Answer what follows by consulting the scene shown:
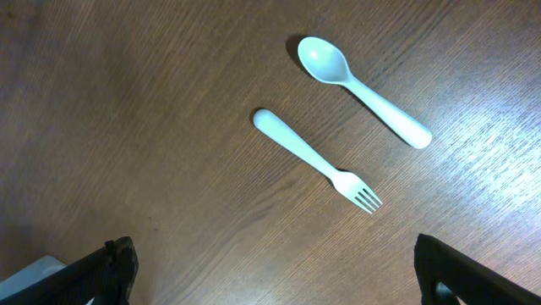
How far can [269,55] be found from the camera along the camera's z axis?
0.892 feet

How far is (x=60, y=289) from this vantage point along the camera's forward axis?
6.3cm

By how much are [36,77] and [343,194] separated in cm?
36.4

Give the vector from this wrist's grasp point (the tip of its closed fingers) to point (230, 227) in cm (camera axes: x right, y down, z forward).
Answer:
(-4.5, 5.6, 23.4)

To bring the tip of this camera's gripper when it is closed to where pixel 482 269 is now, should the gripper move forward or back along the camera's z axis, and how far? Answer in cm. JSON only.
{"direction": "back", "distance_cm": 2.6}

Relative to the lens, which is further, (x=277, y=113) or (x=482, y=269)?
(x=277, y=113)

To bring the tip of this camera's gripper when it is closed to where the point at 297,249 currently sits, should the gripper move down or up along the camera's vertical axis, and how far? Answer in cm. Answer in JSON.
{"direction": "down", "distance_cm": 8.2}

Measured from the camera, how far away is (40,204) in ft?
1.144

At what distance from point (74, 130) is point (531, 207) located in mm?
510

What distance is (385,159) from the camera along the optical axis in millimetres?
288

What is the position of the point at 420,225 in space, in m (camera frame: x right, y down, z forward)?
(0.170, 0.083, 0.304)

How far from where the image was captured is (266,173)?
30.6 centimetres

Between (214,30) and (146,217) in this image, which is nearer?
(214,30)

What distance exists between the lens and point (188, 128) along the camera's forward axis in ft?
0.986

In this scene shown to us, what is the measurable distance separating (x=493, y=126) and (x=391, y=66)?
0.118 metres

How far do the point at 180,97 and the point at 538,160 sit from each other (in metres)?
0.372

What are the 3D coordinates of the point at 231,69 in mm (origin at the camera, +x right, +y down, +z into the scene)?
(-38, -83, 280)

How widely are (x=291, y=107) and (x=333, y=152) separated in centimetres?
6.5

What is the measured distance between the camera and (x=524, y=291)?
0.060 m

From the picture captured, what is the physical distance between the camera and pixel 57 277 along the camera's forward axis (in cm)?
6.6

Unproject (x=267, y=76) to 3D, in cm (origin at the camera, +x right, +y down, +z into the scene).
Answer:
(-0.1, -7.5, 27.8)

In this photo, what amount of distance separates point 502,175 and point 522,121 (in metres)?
0.057

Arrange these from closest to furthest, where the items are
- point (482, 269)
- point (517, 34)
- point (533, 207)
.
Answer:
point (482, 269)
point (517, 34)
point (533, 207)

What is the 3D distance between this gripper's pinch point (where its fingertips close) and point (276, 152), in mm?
206

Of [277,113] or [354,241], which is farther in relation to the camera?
[354,241]

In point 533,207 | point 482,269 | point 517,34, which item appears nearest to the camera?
point 482,269

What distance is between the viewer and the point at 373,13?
0.829 feet
